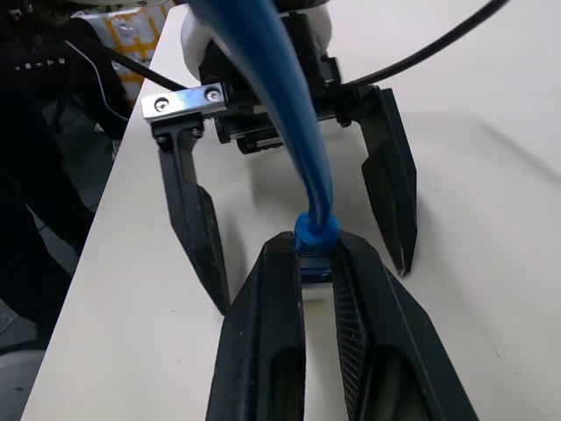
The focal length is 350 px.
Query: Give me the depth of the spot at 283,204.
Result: 18.9 centimetres
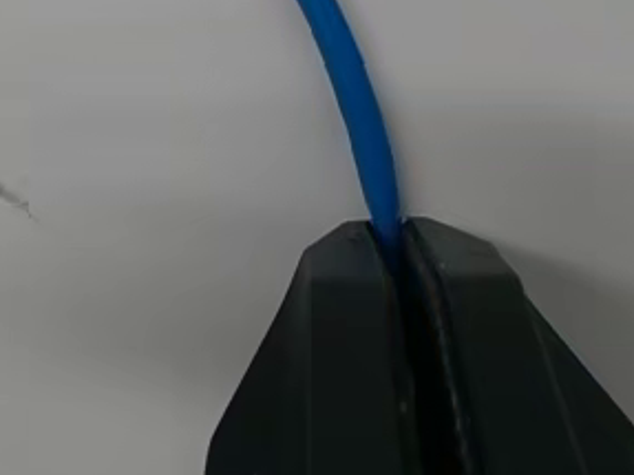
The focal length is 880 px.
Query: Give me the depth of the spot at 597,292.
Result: 9.7 centimetres
